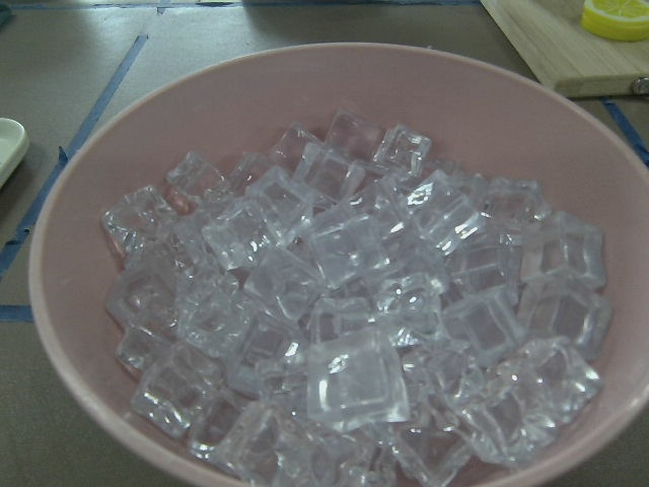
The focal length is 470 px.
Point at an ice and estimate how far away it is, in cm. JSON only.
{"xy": [357, 388], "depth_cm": 14.2}
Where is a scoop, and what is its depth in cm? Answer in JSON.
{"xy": [14, 142], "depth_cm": 32.9}
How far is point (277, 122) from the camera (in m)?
0.235
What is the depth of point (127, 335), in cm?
15.5
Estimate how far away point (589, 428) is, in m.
0.108
